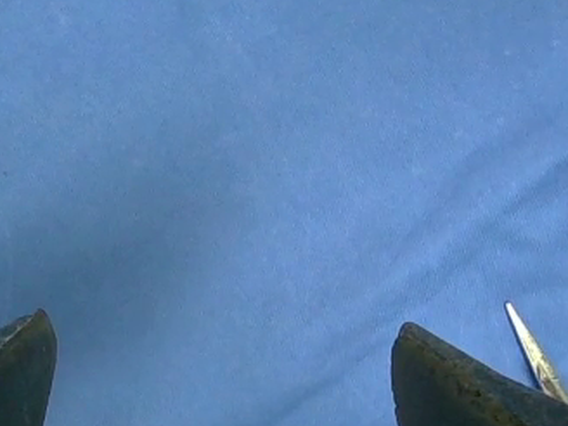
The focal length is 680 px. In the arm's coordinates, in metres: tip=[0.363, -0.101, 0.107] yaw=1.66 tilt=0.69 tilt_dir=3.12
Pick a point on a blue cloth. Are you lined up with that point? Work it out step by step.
Blue cloth: at (245, 104)
Going straight down, the gripper lands at: (200, 261)
Offset right in the image ~ 0.016 m
Offset up in the image ~ 0.053 m
Image right, in the arm's axes = (cos(yaw), sin(yaw)) = (cos(1.66), sin(1.66)) = (-0.089, 0.996)
Image up, in the arm's axes = (-sin(yaw), cos(yaw)) = (-0.996, -0.089)
Move = offset right * image right + offset up * image up = 0.016 * (-0.089, 0.996) + 0.053 * (-0.996, -0.089) = (-0.054, 0.011) m
Target = tip + move = (0.363, -0.101) + (-0.054, 0.011) = (0.309, -0.090) m
Length of the move = sqrt((-0.054)**2 + 0.011**2) = 0.055 m
Lined up (within 0.02 m)? 0.055 >= 0.02, so no
